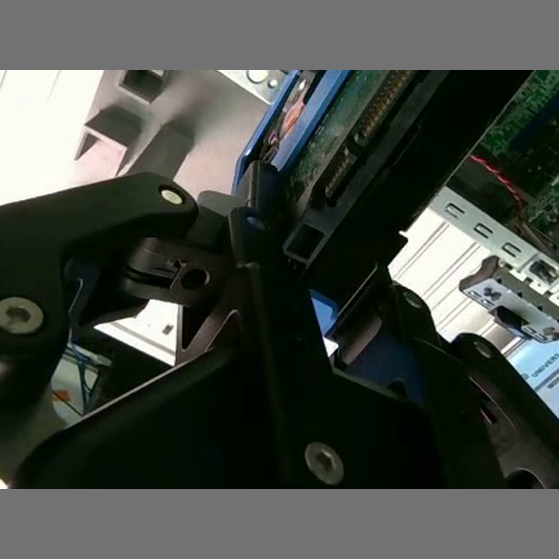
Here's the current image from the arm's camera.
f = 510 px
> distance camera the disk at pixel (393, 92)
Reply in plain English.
From the lens, the disk at pixel (393, 92) is about 11cm away.
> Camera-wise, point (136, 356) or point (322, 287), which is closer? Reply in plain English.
For point (136, 356) versus point (322, 287), closer to the camera is point (322, 287).
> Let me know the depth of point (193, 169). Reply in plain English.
The distance between the lens and point (193, 169) is 45cm.
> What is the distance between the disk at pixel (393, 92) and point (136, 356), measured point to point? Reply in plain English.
Measured point to point, the disk at pixel (393, 92) and point (136, 356) are 137cm apart.
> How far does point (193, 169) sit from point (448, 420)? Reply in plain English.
Measured point to point, point (448, 420) and point (193, 169) are 39cm apart.
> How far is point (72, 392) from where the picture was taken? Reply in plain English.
From the viewpoint of this photo, point (72, 392) is 158cm away.
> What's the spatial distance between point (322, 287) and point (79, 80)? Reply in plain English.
Measured in 3D, the distance from point (322, 287) to point (79, 80) is 37cm.
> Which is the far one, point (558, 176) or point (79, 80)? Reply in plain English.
Measured from the camera, the farther of point (558, 176) and point (79, 80) is point (79, 80).
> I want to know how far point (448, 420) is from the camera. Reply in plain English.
The camera is separated from point (448, 420) by 9cm.
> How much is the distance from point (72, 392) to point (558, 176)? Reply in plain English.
As the crow flies, point (72, 392) to point (558, 176) is 154cm.
